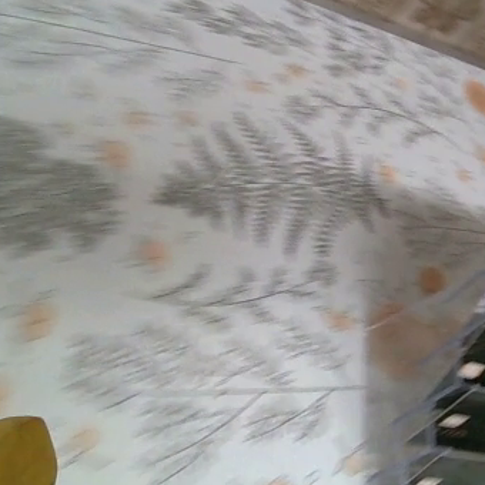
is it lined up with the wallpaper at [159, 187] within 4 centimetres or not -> No.
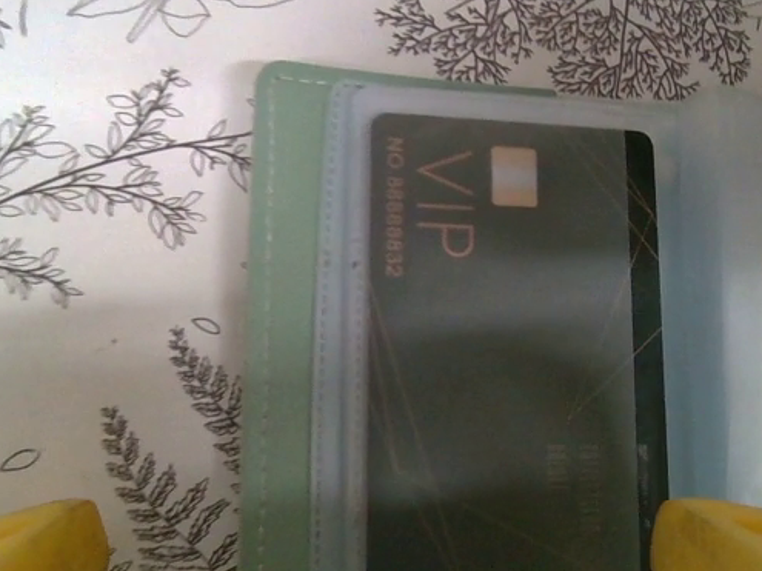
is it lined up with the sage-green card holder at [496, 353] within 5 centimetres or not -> Yes.
